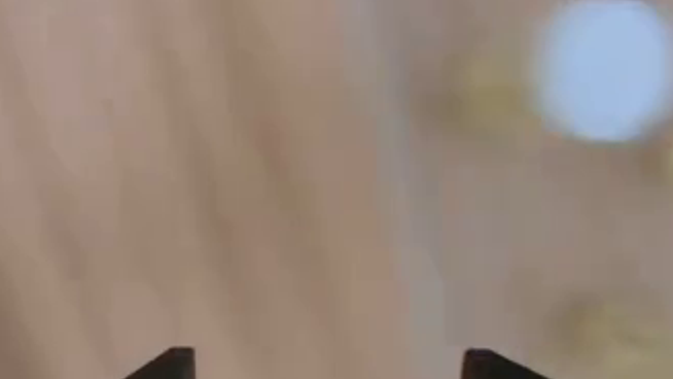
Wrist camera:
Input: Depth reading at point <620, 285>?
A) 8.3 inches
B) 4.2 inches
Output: A) 8.3 inches
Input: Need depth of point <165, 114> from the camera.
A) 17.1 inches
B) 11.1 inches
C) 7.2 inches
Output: C) 7.2 inches
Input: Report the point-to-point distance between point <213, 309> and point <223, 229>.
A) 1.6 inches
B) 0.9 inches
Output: B) 0.9 inches
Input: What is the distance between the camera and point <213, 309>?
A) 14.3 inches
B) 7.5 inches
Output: B) 7.5 inches
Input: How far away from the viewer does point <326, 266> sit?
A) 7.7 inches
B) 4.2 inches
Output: A) 7.7 inches
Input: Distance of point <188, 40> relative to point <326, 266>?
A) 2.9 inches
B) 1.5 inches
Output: A) 2.9 inches
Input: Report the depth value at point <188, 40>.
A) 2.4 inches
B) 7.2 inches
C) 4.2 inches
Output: B) 7.2 inches
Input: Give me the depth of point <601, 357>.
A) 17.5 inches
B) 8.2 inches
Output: B) 8.2 inches
